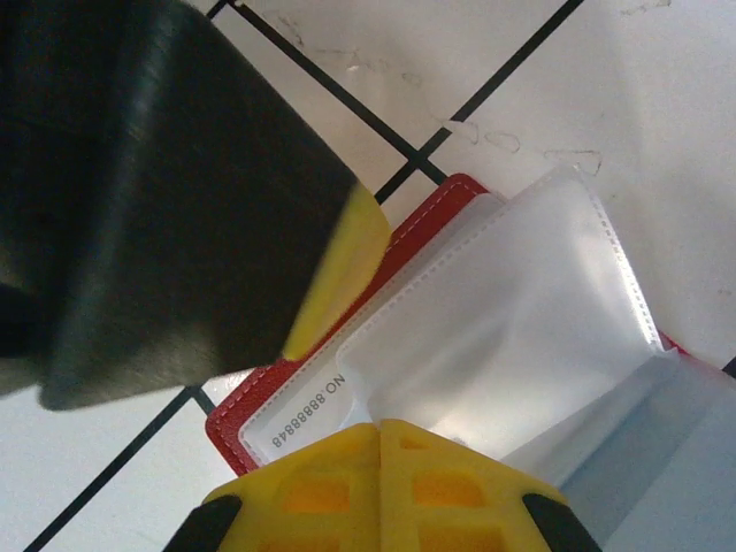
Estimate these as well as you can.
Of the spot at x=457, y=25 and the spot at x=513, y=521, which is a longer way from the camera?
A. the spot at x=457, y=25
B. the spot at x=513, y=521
A. the spot at x=457, y=25
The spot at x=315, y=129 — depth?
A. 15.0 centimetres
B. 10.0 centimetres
A. 15.0 centimetres
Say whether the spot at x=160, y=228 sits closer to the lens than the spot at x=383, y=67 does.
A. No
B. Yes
B. Yes
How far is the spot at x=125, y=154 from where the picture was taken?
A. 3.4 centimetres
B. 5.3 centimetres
B. 5.3 centimetres
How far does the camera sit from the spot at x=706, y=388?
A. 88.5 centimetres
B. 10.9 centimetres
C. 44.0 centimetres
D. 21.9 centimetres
B. 10.9 centimetres
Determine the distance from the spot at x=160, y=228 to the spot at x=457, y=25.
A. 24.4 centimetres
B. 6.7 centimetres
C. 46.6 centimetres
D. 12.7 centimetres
D. 12.7 centimetres
